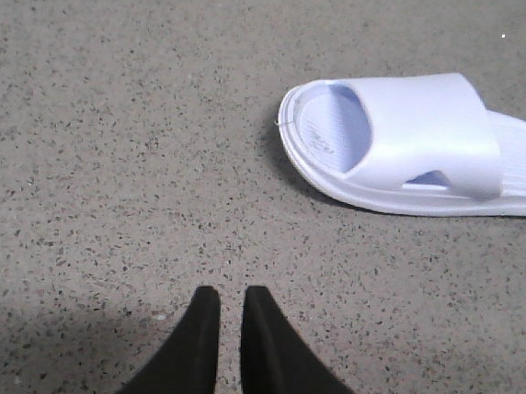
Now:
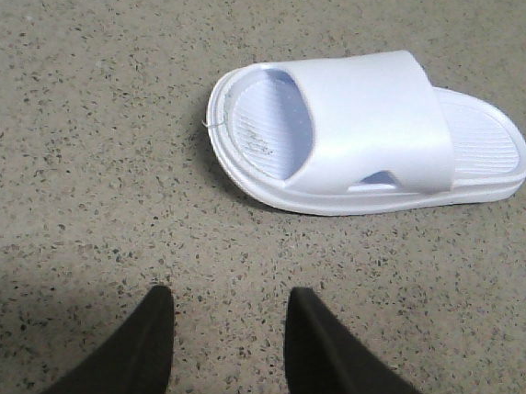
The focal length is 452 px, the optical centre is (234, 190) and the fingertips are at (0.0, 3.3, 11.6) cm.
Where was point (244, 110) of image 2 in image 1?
[310, 116]
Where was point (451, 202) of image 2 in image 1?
[503, 213]
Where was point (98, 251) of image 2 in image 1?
[185, 218]
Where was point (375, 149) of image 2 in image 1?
[427, 151]
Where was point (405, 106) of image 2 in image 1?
[456, 117]
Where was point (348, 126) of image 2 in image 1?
[403, 130]
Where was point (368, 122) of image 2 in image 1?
[421, 128]
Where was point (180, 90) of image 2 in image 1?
[254, 100]
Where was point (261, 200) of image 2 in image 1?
[322, 190]
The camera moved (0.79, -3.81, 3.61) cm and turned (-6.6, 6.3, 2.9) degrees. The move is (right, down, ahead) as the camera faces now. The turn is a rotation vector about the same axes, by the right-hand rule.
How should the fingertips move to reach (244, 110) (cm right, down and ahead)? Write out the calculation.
Same point in image 1: (310, 116)
Lens distortion: small
With the camera's turn undone = (310, 116) rotated by (6.6, -6.3, -2.9) degrees = (256, 60)
Parallax in y = 60 - 110 = -50 px
Pixels from centre = 60 - 190 = -130 px
Depth = (focal length × move down - pixels from centre × move ahead) / parallax = (452 × (-3.81) - (-130) × 3.61) / (-50) = (-1722.12 - (-469.3)) / (-50) = -1252.82 / (-50) = 25.1 cm
Right of the camera = (x - centre x) × depth / focal length = (244 - 234) × 25.1 / 452 = 0.6 cm
Down from the camera = (y - centre y) × depth / focal length = (110 - 190) × 25.1 / 452 = -4.4 cm
From the fingertips = (right, down, depth) - fingertips = (0.6, -4.4, 25.1) - (0.0, 3.3, 11.6) = (0.6, -7.7, 13.5) cm
Between the fingers? no
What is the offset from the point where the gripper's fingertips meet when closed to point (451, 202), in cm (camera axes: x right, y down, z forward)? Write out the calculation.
Same point in image 1: (503, 213)
Lens distortion: small
With the camera's turn undone = (503, 213) rotated by (6.6, -6.3, -2.9) degrees = (440, 149)
Parallax in y = 149 - 202 = -53 px
Pixels from centre = 149 - 190 = -41 px
Depth = (focal length × move down - pixels from centre × move ahead) / parallax = (452 × (-3.81) - (-41) × 3.61) / (-53) = (-1722.12 - (-148.01)) / (-53) = -1574.11 / (-53) = 29.7 cm
Right of the camera = (x - centre x) × depth / focal length = (451 - 234) × 29.7 / 452 = 14.3 cm
Down from the camera = (y - centre y) × depth / focal length = (202 - 190) × 29.7 / 452 = 0.8 cm
From the fingertips = (right, down, depth) - fingertips = (14.3, 0.8, 29.7) - (0.0, 3.3, 11.6) = (14.3, -2.5, 18.1) cm
Between the fingers? no
